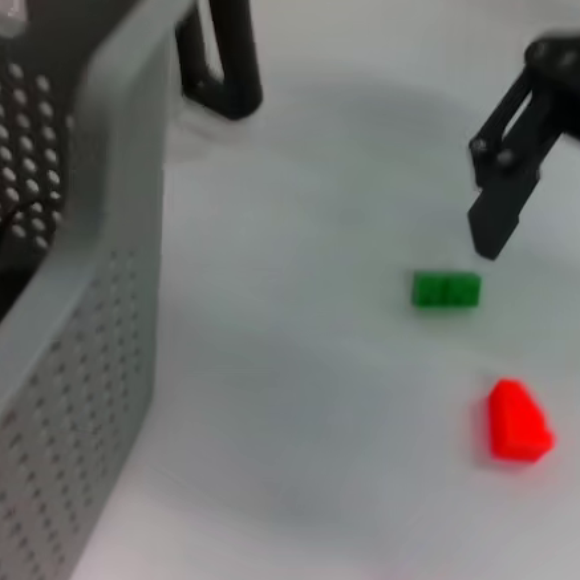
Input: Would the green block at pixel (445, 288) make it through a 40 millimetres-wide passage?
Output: Yes
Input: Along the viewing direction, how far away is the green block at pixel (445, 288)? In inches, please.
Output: About 15.1 inches
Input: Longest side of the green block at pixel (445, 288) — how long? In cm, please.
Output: About 3.3 centimetres
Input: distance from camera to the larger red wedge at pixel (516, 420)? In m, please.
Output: About 0.340 metres
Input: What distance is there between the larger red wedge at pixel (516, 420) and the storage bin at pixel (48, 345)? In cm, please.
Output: About 22.3 centimetres
